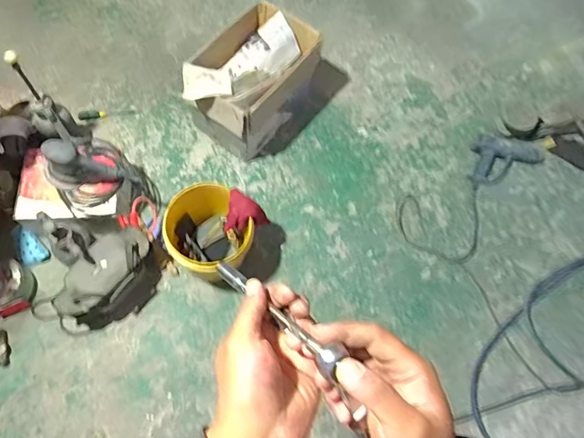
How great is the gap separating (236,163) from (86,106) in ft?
2.125

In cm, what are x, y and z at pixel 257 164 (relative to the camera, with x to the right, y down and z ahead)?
(-13.4, -20.3, 162.8)

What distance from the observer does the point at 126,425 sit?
127.9 centimetres

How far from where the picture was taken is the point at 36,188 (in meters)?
1.280

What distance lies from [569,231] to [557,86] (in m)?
0.638

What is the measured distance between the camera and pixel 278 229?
154.9 cm

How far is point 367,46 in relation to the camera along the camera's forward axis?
192.1 cm

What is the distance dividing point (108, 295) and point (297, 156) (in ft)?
2.720

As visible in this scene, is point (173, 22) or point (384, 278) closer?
point (384, 278)

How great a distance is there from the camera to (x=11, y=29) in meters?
1.720

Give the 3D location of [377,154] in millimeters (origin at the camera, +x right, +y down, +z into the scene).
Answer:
(308, -243, 1689)

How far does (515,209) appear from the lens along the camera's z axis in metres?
1.640

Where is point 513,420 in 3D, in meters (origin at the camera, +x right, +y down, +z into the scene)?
(0.628, 0.580, 1.414)

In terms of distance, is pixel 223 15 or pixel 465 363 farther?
pixel 223 15

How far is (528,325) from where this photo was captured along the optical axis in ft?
4.939

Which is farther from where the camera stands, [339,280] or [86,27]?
[86,27]

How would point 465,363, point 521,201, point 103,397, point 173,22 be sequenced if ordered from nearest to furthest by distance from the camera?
point 103,397 → point 465,363 → point 521,201 → point 173,22

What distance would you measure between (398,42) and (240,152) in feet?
2.855

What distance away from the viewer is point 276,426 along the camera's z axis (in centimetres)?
34.5

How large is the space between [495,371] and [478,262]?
0.337m

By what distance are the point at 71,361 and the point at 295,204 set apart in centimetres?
89.6

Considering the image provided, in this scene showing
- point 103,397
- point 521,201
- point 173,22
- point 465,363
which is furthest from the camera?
point 173,22

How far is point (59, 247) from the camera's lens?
117.3 centimetres
